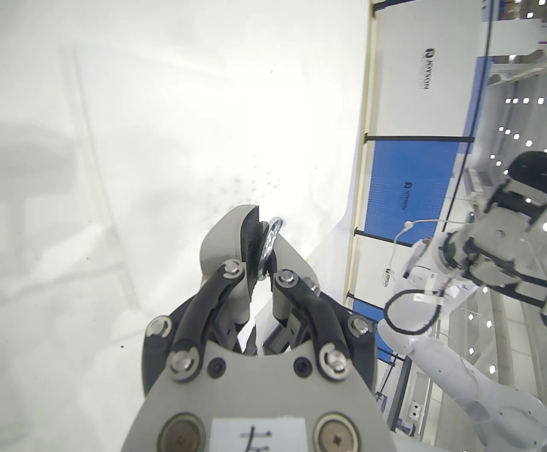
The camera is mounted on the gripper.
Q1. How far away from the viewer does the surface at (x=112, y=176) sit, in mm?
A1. Looks like 140 millimetres.

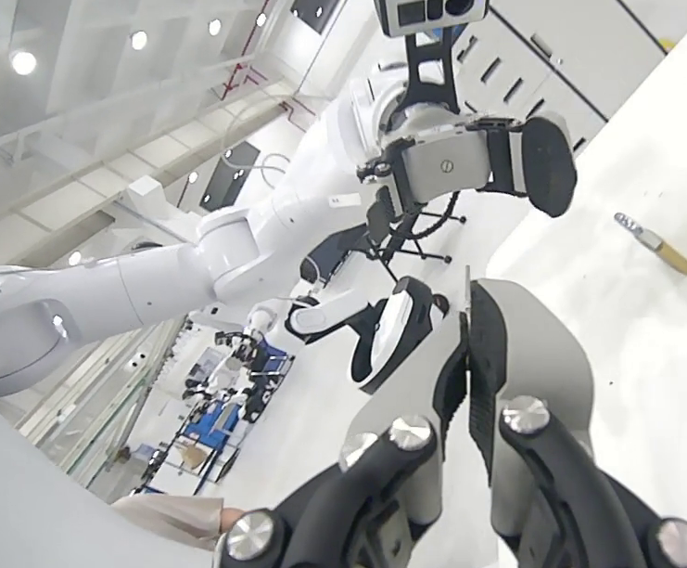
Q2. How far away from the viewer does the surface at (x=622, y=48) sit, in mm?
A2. Looks like 1849 millimetres.

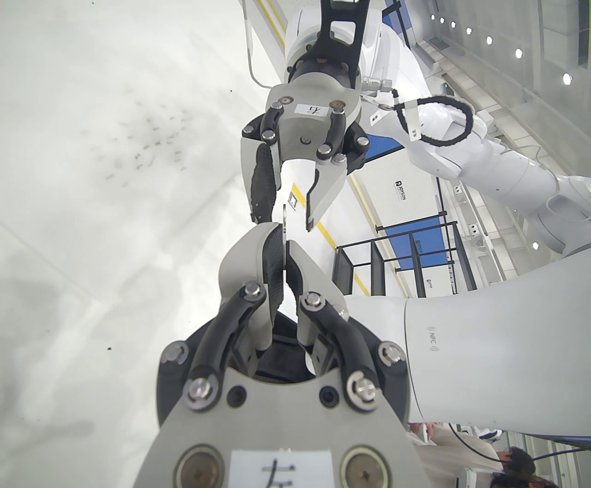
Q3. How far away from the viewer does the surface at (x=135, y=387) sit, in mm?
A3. Looks like 175 millimetres.

